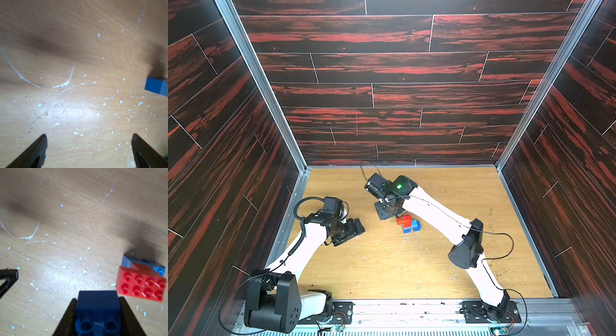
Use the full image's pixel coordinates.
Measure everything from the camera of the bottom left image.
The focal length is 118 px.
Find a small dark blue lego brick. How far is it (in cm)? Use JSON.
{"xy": [98, 307], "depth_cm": 7.3}
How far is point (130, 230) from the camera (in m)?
0.267
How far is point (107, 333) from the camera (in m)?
0.073
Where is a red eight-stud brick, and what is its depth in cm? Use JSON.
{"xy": [142, 287], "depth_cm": 15.9}
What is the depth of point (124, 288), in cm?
15.5
